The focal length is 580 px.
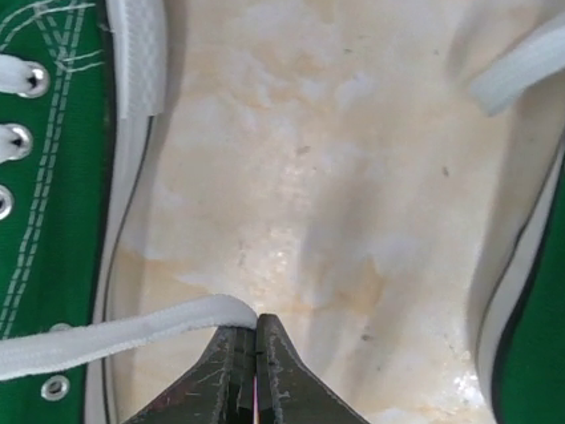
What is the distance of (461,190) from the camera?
18.2 centimetres

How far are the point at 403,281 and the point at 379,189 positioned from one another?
0.031 m

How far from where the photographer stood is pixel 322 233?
0.193m

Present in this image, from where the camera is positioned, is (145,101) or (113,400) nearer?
(145,101)

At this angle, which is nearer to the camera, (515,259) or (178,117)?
(515,259)

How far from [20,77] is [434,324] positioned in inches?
5.72

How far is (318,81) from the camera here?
0.610 ft

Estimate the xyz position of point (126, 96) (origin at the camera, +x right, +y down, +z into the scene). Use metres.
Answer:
(-0.046, -0.034, 0.171)

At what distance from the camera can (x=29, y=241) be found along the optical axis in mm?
159

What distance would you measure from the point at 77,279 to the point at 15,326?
2.3 centimetres

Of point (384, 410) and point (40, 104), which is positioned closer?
point (40, 104)

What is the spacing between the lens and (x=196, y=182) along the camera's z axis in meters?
0.199

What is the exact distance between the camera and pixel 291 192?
193 millimetres

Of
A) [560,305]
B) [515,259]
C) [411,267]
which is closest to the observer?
[560,305]

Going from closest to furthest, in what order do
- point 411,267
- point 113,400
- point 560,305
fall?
1. point 560,305
2. point 411,267
3. point 113,400

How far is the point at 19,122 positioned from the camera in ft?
0.506

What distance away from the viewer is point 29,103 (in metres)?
0.155

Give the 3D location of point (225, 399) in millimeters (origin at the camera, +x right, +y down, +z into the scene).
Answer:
(-9, 29, 87)

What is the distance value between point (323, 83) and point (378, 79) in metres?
0.017

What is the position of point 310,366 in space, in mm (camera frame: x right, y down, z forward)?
(10, 55, 201)

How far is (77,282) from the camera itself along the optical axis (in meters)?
0.174

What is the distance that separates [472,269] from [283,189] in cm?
6.6

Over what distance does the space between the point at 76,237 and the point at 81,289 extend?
0.017m
